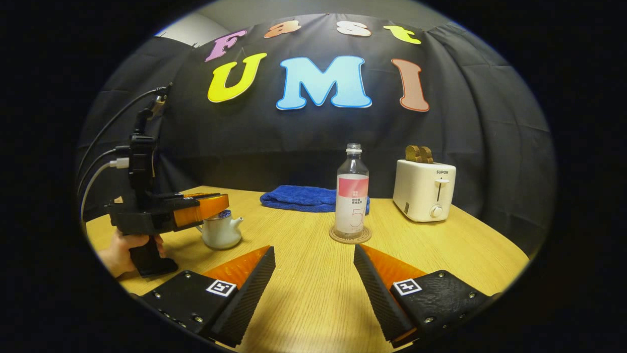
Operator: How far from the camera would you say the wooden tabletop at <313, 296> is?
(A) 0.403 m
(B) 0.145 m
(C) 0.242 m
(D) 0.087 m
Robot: B
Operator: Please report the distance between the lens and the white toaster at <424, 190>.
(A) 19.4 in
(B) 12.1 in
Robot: B
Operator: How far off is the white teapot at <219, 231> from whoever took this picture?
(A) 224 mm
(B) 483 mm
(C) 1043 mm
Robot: A
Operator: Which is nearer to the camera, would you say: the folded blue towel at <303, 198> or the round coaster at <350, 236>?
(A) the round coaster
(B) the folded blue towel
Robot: A
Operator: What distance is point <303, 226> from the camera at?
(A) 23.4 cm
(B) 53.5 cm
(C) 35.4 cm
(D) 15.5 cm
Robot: C
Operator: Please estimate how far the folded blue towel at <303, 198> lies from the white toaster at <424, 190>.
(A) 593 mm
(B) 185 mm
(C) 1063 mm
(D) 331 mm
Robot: D
